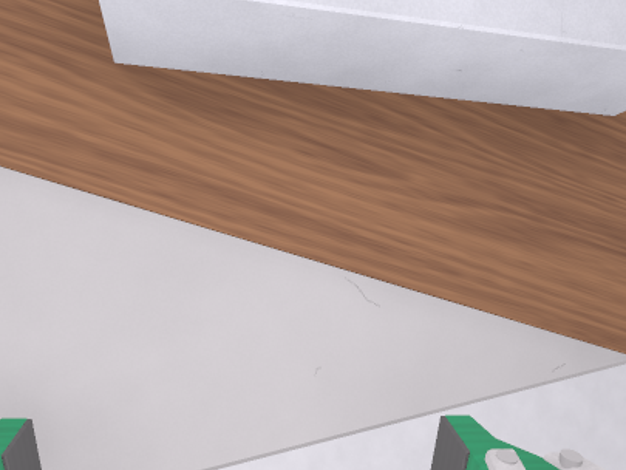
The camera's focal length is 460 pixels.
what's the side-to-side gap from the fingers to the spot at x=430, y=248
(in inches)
Right 2.7 inches.
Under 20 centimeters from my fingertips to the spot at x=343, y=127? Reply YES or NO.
YES.
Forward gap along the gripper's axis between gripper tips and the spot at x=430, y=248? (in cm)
5.2 centimeters.
